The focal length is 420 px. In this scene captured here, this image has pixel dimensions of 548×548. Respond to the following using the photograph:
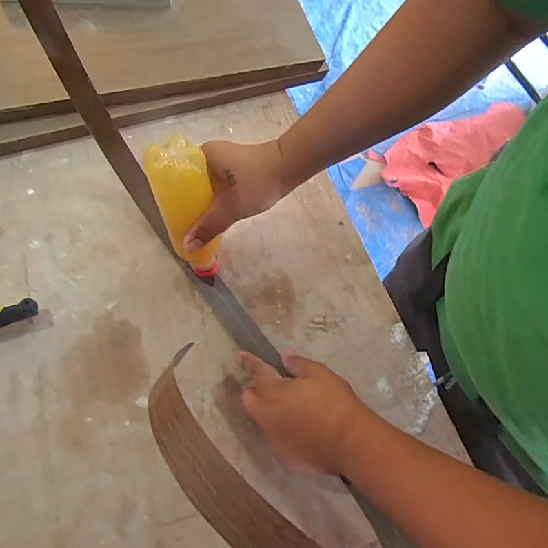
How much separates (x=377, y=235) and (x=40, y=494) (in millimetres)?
1167

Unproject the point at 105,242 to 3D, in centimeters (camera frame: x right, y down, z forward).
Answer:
(-19.8, -3.8, 50.4)

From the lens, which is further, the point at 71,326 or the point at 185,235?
the point at 71,326

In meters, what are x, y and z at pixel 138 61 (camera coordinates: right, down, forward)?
(-0.184, -0.293, 0.571)

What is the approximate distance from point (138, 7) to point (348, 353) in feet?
1.916

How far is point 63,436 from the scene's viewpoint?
1.389ft

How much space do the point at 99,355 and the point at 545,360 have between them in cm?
40.1

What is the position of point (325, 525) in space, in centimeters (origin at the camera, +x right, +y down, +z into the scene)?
(4.8, 23.3, 40.1)

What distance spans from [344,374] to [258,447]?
116 millimetres

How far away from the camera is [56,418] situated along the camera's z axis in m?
0.428

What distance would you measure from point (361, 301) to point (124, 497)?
0.311 meters

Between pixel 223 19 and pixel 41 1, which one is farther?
pixel 223 19

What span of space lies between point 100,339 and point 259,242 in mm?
208

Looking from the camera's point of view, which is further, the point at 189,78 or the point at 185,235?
the point at 189,78

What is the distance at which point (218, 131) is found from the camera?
1.898ft

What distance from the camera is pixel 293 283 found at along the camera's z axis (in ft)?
1.635

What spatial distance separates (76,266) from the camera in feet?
1.618

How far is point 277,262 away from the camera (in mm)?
508

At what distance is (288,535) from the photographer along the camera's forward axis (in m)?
0.218

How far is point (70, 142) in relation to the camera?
1.850 ft

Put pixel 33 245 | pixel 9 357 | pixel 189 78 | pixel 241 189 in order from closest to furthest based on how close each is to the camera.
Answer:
pixel 241 189, pixel 9 357, pixel 33 245, pixel 189 78

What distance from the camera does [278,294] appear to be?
0.491 m

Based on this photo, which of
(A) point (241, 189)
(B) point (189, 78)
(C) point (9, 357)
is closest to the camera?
(A) point (241, 189)
